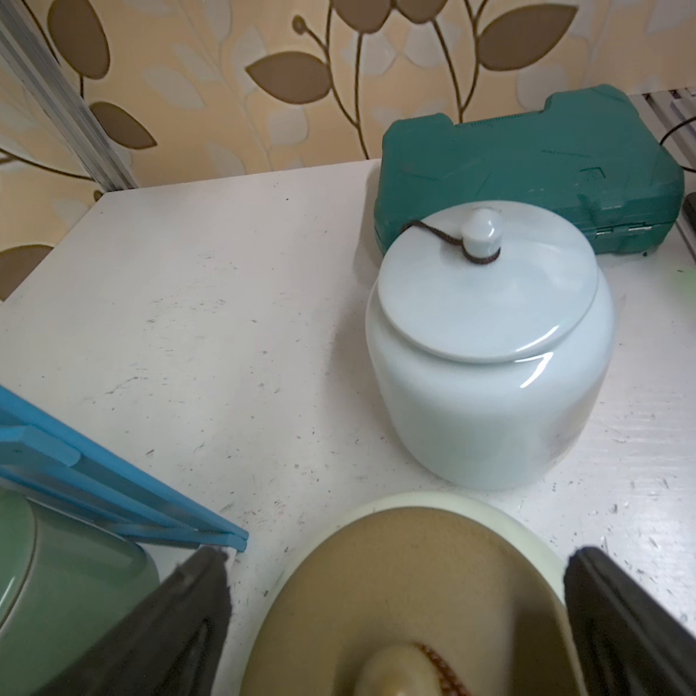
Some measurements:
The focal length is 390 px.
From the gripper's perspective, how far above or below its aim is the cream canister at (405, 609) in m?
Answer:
0.020m down
